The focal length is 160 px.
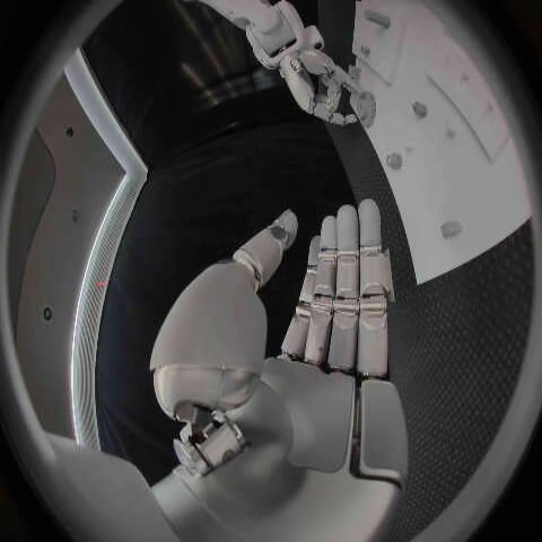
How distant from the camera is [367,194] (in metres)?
0.32

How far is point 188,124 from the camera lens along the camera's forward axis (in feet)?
3.13

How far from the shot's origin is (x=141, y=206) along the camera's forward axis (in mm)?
1039

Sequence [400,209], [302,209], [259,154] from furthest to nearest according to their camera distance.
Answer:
1. [259,154]
2. [302,209]
3. [400,209]

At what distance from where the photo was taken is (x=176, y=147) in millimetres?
1097

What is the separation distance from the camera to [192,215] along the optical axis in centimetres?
85.8

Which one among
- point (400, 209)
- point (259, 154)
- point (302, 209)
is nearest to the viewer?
point (400, 209)

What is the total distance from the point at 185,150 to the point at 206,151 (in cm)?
29.6

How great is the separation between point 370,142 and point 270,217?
550 mm

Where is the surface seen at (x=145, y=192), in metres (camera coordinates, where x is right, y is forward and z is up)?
(-1.228, 1.099, 0.601)

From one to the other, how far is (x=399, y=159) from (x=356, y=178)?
219mm

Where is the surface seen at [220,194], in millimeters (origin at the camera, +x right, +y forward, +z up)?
(-321, 869, 373)

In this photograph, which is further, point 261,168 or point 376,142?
point 261,168

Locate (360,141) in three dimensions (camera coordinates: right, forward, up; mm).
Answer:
(213, 288, 252)

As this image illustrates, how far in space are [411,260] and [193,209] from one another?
1.04 m

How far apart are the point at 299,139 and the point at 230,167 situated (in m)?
0.51

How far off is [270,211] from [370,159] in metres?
0.55

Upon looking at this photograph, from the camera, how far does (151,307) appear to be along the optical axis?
0.70 m

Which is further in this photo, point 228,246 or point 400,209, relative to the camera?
point 228,246

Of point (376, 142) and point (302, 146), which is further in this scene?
point (302, 146)

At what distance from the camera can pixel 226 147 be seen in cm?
104.0

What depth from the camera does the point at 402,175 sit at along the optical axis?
175 mm

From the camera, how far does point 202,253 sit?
75.1cm
